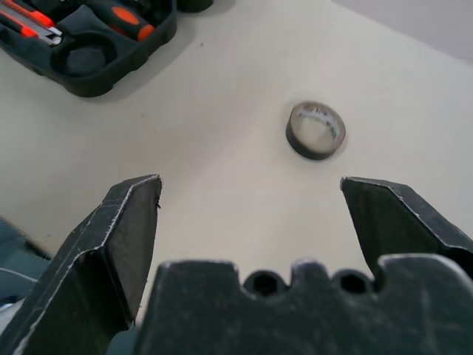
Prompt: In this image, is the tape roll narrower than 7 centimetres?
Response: yes

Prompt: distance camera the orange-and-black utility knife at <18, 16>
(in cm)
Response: roughly 27.7 centimetres

